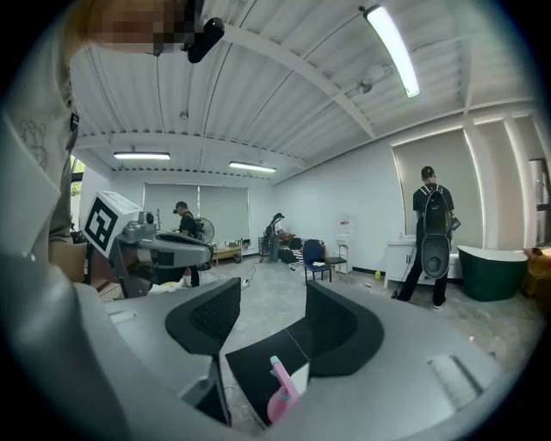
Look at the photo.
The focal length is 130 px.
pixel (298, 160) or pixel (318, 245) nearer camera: pixel (318, 245)
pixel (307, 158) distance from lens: 3.25 metres
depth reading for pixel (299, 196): 3.86 metres
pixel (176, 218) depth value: 3.29 metres
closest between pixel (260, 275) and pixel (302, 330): pixel (302, 330)
